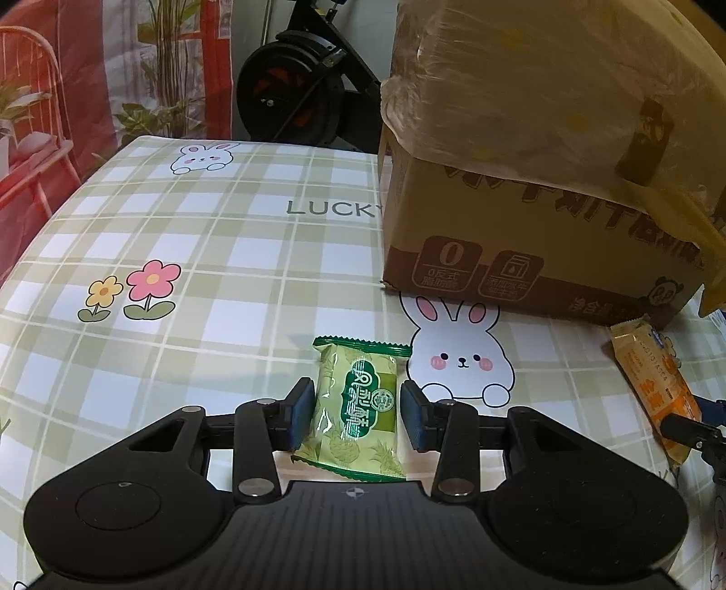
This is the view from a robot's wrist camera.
**Please tell me the depth of the spot at (249, 263) as seen from the camera. No need to be exact.**
I'd estimate 22 centimeters.

**Does the camera see the spot at (266, 135) from a shorter distance than the spot at (341, 335)?**
No

**Distance between the exercise bike @ (295, 86) and the spot at (321, 318) please
No need to be exact. If it isn't there, say "n/a".**
Approximately 105 centimeters.

**Where in the image can you see the taped box? If it isn't there, say "n/a".**
(544, 182)

**Estimate depth: the green snack packet. No need to be exact. If it isn't there, say "n/a".**
It's 15 centimeters away.

